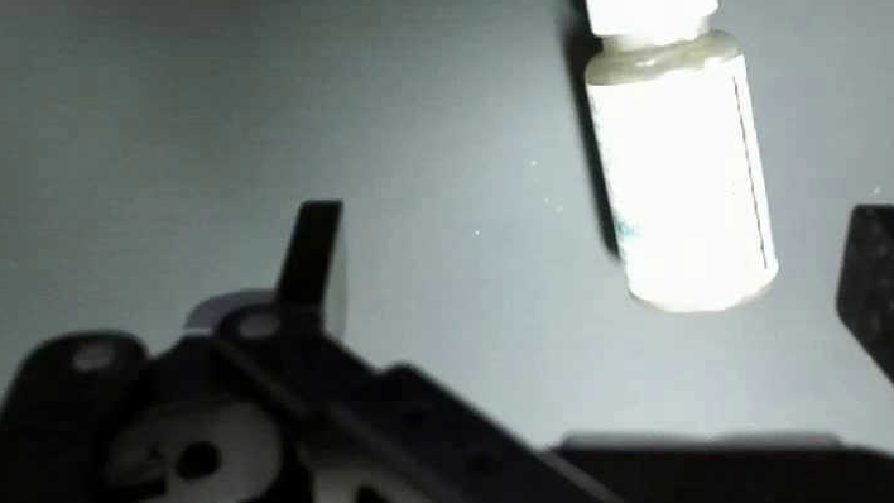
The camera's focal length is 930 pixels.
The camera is 33cm above the table.
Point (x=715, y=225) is 4cm above the table.
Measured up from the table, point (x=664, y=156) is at 4cm.
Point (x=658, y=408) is 0cm above the table.
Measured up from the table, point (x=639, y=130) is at 4cm.
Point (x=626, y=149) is 4cm above the table.
